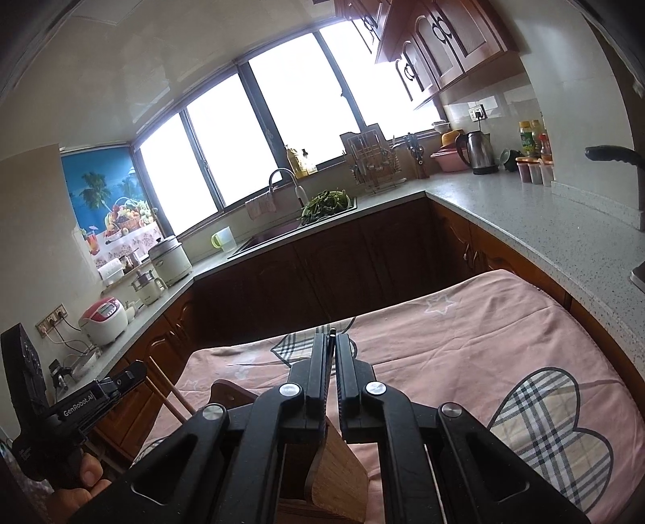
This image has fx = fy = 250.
Prompt: The thin dark utensil at pixel (331, 342) is how far from point (235, 376), in millimeters? A rough figure will do. Tell me briefly.
Response: I get 426 millimetres.

Prompt: Tell me how far into the scene point (235, 376) sits, measured from the camera. In millimeters, please. A rough figure will do. Tell me briefly.
Response: Maybe 456 millimetres.

Prompt: What's the depth of point (199, 193) in this frame, in millimeters? A rough figure will do. Tell me briefly.
Response: Depth: 1918 millimetres.

Prompt: Camera-to-point (291, 169) range, in millimeters? A rough figure will do. Tell me briefly.
Response: That's 1624 millimetres.

Prompt: At what distance from the camera does point (263, 151) appear, in millimeters? A rough figure will do. Tell me briefly.
Response: 1743 millimetres.

Prompt: How much more distant from the viewpoint is the holder at pixel (339, 480) than the thin dark utensil at pixel (331, 342), in millimeters? A rough figure will do. Tell me briefly.
Response: 26 millimetres.

Prompt: Which is farther out, point (298, 159) or point (315, 488)? Tell me briefly.
Response: Point (298, 159) is farther.

